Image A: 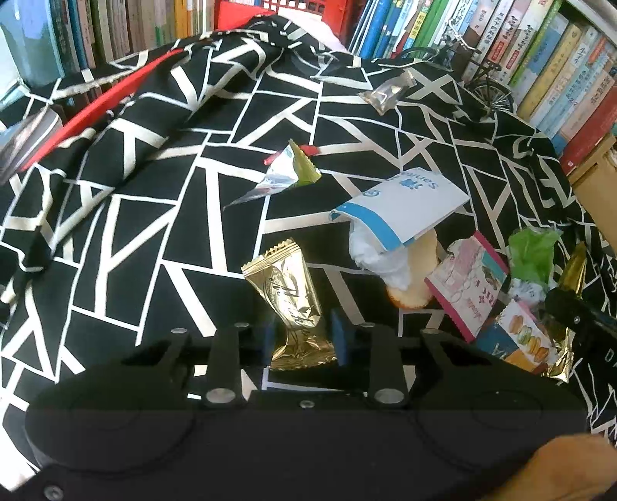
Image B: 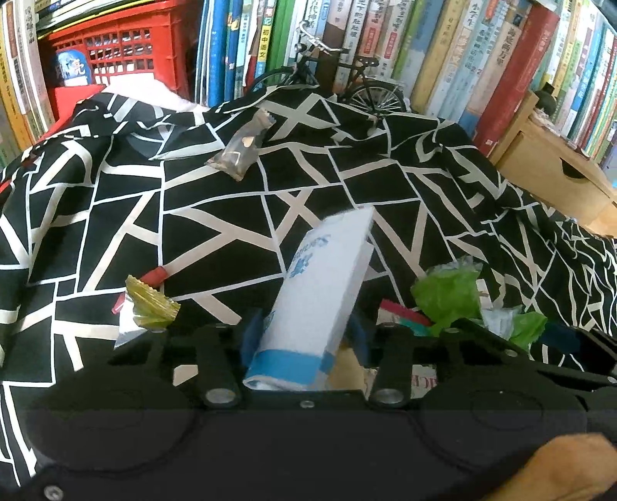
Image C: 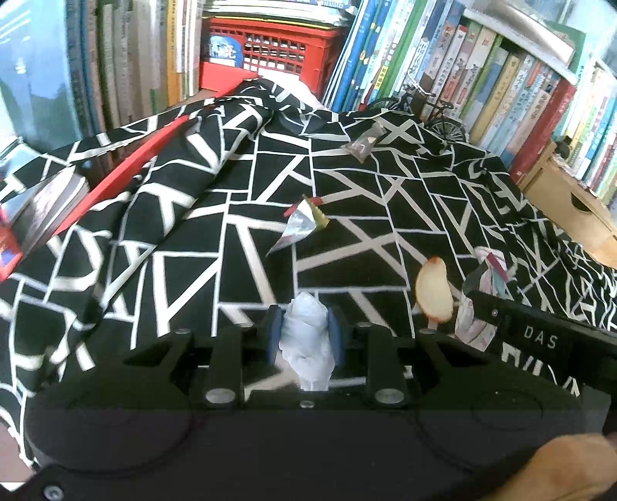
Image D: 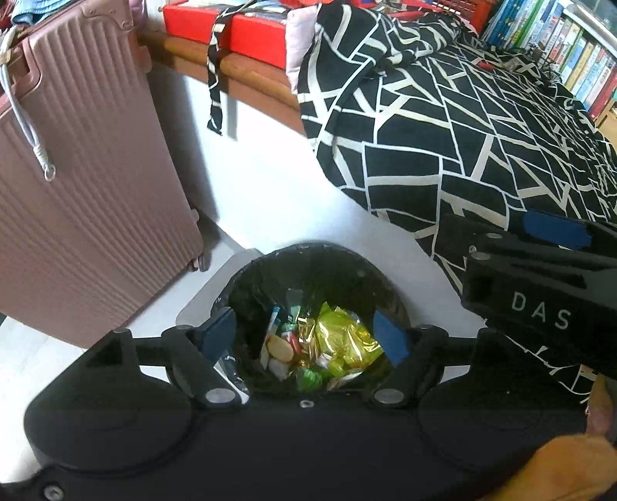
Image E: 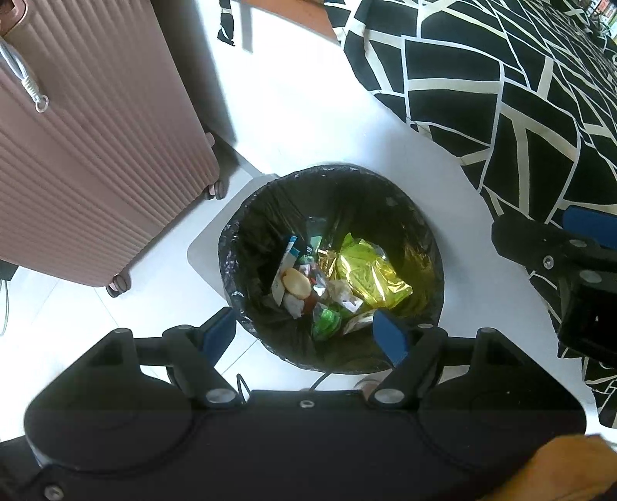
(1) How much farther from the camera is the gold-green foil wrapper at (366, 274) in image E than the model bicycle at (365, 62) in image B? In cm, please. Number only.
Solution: 22.8
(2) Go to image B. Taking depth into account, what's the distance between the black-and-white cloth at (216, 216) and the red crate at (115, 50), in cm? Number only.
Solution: 24.7
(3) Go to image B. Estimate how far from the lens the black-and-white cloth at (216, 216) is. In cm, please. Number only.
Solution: 21.0
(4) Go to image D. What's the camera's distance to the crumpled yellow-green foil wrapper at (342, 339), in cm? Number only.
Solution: 52.2
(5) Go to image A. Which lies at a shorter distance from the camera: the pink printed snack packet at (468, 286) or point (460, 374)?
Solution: point (460, 374)
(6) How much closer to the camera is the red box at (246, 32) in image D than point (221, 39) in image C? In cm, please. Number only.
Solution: 11.6
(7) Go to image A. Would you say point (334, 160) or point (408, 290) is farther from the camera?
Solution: point (334, 160)
